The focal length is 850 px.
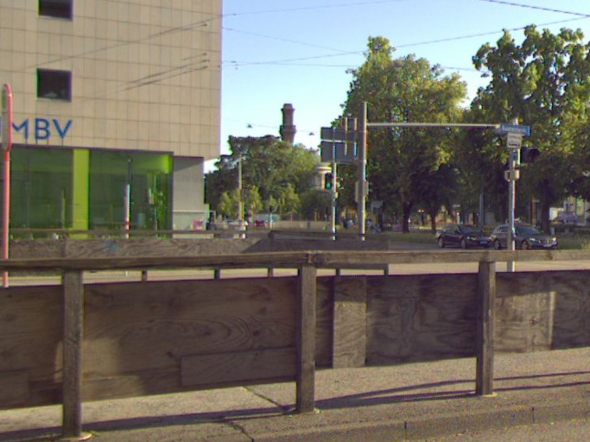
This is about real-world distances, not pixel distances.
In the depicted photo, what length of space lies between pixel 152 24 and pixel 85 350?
118 feet

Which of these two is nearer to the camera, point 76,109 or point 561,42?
point 76,109

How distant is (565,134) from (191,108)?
29.8m

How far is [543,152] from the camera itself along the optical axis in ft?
199

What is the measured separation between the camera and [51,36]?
38.7m

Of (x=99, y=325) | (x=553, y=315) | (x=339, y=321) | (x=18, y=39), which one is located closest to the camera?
(x=99, y=325)

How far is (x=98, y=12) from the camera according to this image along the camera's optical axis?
39.2 meters

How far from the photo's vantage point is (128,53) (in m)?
39.6

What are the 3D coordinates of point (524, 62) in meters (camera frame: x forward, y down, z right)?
(61.51, -11.39, 17.06)

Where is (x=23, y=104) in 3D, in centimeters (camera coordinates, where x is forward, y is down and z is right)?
(3838, -463, -1082)

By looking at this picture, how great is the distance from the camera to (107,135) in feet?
129

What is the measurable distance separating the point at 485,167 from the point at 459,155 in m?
3.10

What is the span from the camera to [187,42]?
40.4m

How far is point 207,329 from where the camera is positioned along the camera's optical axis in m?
5.71

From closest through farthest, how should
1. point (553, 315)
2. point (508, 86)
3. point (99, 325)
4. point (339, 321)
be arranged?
1. point (99, 325)
2. point (339, 321)
3. point (553, 315)
4. point (508, 86)

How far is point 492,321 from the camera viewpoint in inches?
253

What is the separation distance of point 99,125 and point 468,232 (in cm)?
2222

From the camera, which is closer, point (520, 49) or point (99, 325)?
point (99, 325)

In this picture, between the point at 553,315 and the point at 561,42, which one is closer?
the point at 553,315

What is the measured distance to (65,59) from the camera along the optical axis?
3885cm

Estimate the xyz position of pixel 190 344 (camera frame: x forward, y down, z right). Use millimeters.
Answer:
(5665, 747, -627)

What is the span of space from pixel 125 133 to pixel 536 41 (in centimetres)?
3510

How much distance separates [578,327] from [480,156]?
64708mm
